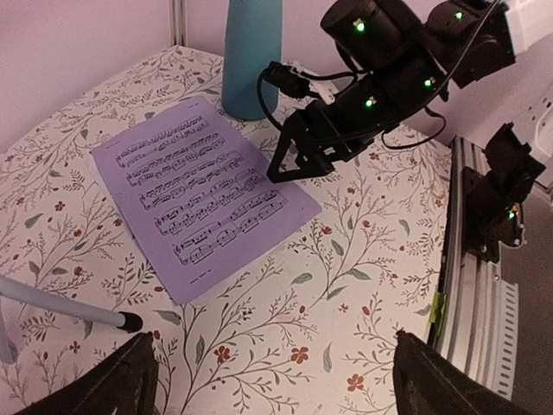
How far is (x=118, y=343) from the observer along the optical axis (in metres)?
0.24

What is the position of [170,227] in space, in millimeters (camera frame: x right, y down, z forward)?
(-120, 28, 329)

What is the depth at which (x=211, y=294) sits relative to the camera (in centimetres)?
28.8

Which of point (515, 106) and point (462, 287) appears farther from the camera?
point (515, 106)

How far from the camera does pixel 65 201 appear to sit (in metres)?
0.33

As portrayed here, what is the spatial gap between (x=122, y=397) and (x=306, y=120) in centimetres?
25.7

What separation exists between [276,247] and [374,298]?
12.5cm

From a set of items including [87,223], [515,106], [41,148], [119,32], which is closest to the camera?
[87,223]

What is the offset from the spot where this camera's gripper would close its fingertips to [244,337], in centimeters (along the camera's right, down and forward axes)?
(-2.8, 7.8, 17.1)

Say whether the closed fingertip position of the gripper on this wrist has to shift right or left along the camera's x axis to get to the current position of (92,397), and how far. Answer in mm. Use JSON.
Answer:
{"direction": "left", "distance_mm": 46}

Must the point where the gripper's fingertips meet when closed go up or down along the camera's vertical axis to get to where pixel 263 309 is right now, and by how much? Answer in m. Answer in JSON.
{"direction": "down", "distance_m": 0.055}

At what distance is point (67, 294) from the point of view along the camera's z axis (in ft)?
0.85

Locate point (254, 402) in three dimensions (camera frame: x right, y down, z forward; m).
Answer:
(-0.017, 0.179, 0.225)

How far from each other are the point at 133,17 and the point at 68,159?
38.3 cm

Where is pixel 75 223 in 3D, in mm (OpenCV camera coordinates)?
(-251, 25, 315)

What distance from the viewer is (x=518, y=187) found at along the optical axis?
0.30 metres

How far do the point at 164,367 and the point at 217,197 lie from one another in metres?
0.21

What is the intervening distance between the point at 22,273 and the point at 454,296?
20.99 inches

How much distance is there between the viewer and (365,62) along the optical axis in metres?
0.22

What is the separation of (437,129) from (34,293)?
2.312 feet

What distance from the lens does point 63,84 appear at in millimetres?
454

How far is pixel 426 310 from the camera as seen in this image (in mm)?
297

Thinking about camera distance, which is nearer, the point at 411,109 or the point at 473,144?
the point at 411,109

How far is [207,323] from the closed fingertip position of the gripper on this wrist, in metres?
0.20

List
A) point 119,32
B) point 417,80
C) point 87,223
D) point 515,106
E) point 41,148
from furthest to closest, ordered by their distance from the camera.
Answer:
point 119,32
point 515,106
point 41,148
point 87,223
point 417,80

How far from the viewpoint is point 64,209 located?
32.5 cm

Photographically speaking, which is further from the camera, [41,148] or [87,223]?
[41,148]
